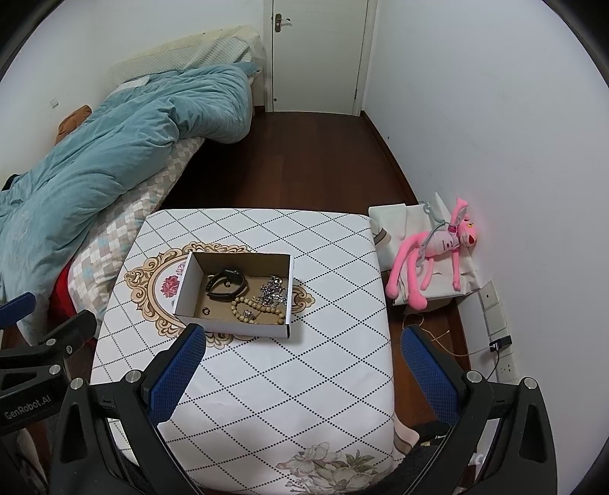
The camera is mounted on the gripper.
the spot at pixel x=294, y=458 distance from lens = 25 cm
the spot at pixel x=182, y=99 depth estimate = 62 cm
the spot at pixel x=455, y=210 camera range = 71 cm
